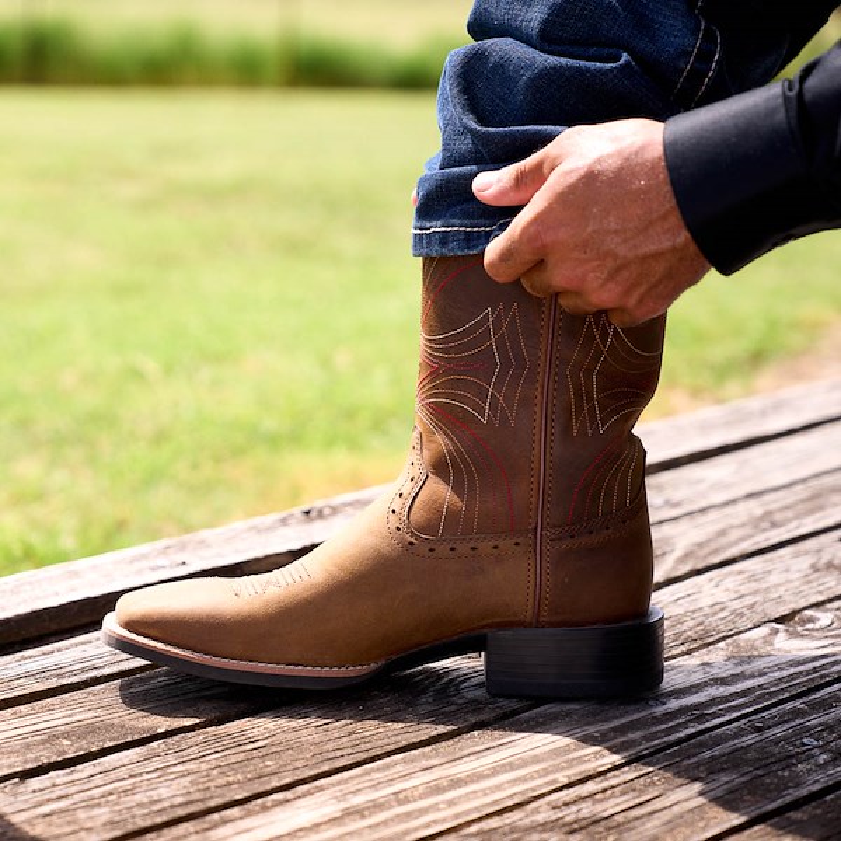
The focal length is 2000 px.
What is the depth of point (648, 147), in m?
0.992
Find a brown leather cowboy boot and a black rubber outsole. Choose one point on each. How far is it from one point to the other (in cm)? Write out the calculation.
Brown leather cowboy boot: at (466, 524), depth ~ 110.4 cm
Black rubber outsole: at (502, 662), depth ~ 111.0 cm
Difference in the image plane ~ 7.9 cm
Depth difference = 111.0 - 110.4 = 0.6 cm
Straight-line distance = sqrt(difference in the image plane**2 + depth difference**2) = sqrt(7.9**2 + 0.6**2) = 7.9 cm
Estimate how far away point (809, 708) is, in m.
1.099
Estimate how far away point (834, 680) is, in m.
1.134
